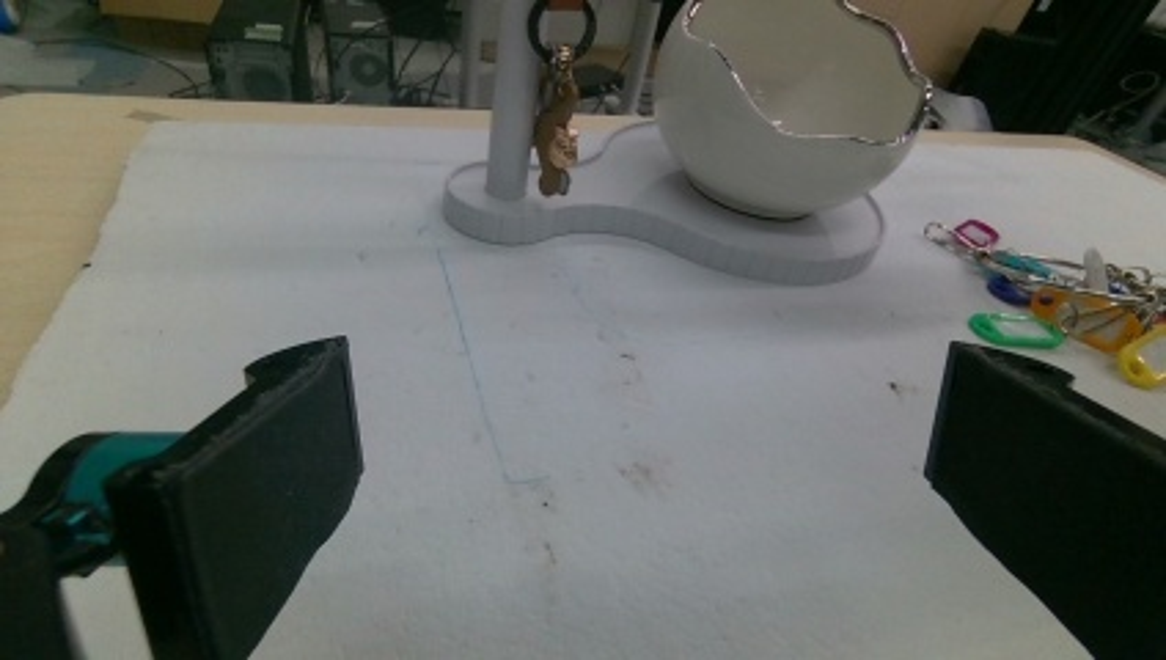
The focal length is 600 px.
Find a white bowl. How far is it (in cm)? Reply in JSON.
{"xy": [790, 89], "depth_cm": 34.9}
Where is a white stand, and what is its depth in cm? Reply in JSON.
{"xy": [633, 199], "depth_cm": 30.6}
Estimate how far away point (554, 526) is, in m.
0.17
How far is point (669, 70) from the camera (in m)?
0.29
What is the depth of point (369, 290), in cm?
23.9
